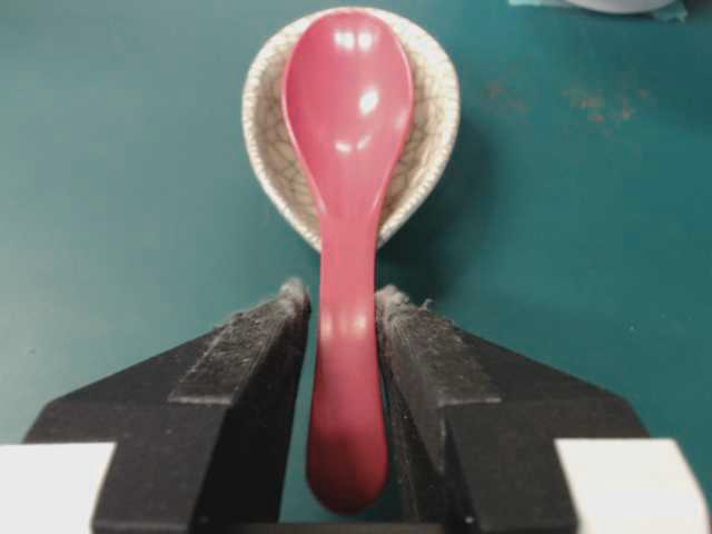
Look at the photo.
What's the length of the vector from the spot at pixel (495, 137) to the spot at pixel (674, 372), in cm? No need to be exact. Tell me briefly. It comes to 10 cm.
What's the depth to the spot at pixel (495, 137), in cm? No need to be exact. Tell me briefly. That's 24 cm.
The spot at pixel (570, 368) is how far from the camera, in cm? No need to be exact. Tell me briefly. About 20 cm from the camera.
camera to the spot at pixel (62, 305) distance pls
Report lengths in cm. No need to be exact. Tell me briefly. Approximately 21 cm.
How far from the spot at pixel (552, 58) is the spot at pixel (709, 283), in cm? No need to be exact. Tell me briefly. About 10 cm apart.
